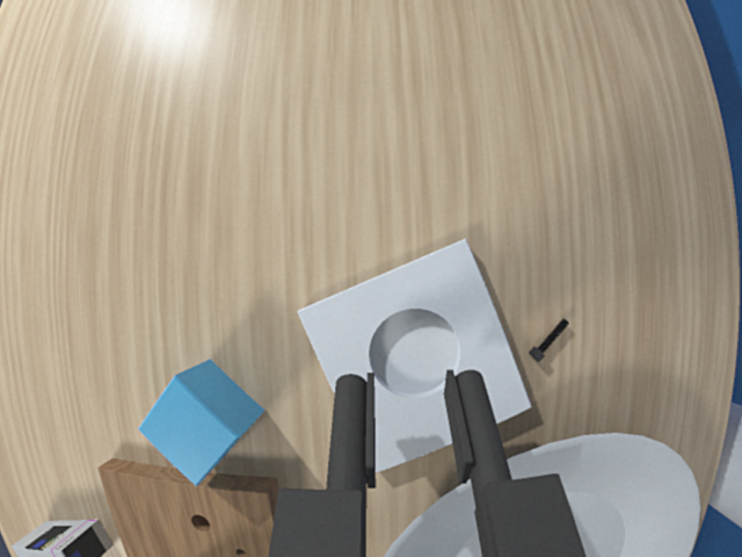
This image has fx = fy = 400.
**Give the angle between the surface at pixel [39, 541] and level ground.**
approx. 90°

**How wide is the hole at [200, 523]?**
approx. 10 mm

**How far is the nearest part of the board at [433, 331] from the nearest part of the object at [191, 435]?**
approx. 34 mm

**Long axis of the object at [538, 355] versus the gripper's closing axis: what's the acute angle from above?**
approx. 45°

